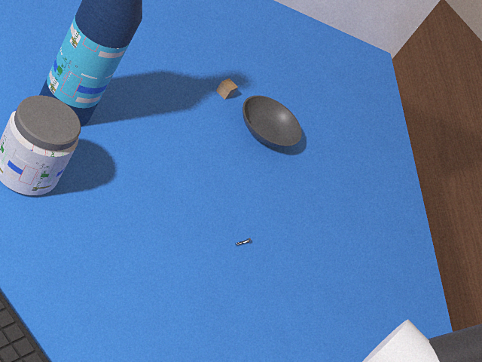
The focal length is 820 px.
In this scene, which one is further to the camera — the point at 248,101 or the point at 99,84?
the point at 248,101

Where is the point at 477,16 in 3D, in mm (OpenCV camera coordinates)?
(1129, -784, 3923)

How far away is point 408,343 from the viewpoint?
650 mm

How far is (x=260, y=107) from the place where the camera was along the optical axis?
134.3cm

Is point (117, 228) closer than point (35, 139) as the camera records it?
No

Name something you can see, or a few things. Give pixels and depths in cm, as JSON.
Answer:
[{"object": "bowl", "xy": [271, 121], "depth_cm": 134.8}]

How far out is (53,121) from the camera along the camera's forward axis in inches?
38.15

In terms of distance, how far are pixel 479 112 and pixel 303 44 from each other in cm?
206.6

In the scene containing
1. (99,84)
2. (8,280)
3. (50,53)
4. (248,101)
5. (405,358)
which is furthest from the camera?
(248,101)

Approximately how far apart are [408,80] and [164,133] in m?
2.279

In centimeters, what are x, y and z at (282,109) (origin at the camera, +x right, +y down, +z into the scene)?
(6.7, -11.7, 135.1)

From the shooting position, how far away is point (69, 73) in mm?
1058

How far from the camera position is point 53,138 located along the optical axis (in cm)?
95.1

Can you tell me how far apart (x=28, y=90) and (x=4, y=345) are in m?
0.407

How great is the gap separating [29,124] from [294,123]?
516mm

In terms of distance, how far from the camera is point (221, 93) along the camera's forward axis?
1.332 meters

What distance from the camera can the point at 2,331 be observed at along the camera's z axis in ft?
2.823

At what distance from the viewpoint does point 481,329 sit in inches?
26.39
